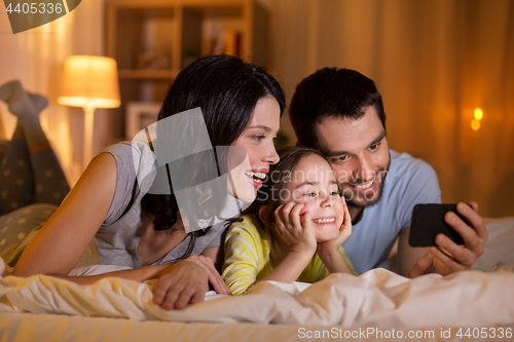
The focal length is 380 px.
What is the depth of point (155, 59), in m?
2.82
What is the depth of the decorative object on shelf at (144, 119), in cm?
282.0
